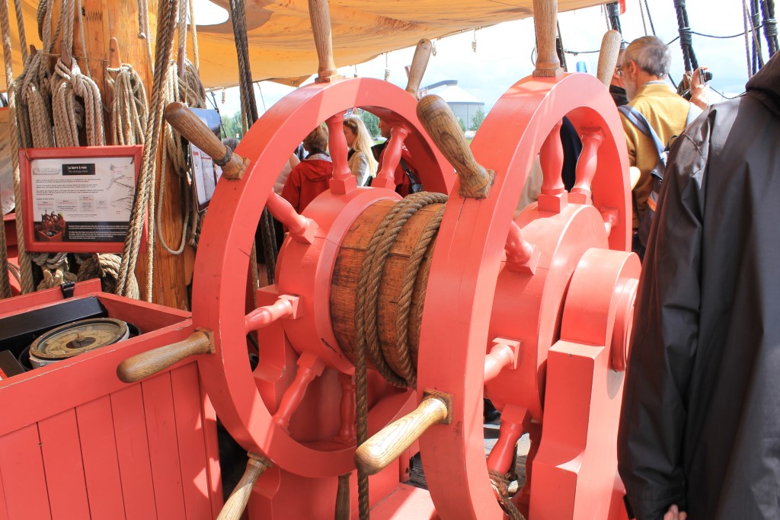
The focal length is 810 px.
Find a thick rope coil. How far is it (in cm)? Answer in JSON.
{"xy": [72, 107], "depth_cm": 241.7}
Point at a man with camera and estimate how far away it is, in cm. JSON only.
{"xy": [656, 112], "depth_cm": 290.1}
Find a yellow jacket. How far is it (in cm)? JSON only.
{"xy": [663, 126], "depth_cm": 290.8}
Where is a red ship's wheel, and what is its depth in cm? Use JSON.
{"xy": [295, 282], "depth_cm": 199.9}
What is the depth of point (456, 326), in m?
1.581
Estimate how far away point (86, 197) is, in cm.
231.5
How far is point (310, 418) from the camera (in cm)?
213.7
